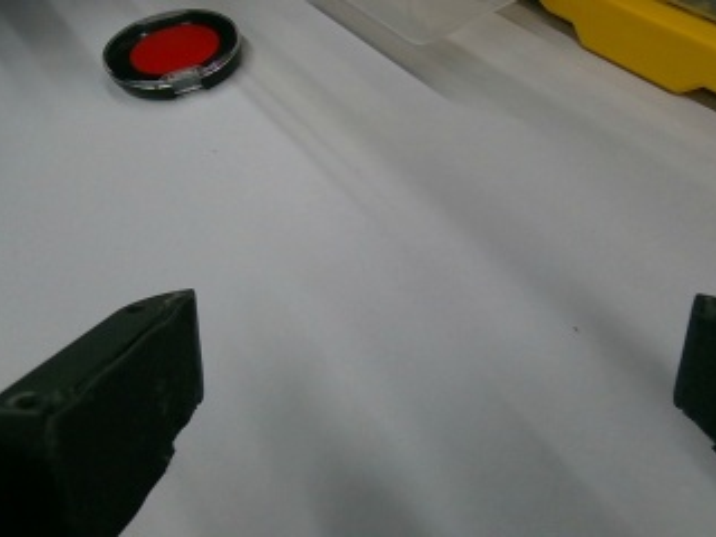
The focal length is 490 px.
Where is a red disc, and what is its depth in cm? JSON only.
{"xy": [177, 48], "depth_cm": 22.3}
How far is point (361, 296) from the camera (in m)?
0.15
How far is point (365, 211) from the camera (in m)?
0.17
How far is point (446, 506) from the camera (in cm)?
11.8
